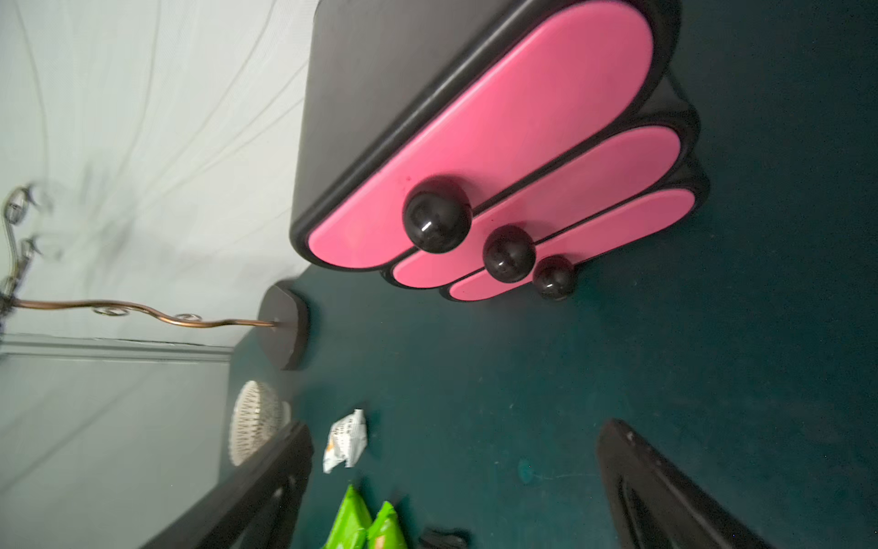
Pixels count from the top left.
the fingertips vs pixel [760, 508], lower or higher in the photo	higher
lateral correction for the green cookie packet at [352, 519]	left by 102 millimeters
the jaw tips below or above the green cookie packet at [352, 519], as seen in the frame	above
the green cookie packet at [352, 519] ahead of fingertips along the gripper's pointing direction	118 millimeters
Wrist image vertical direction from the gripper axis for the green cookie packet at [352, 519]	down
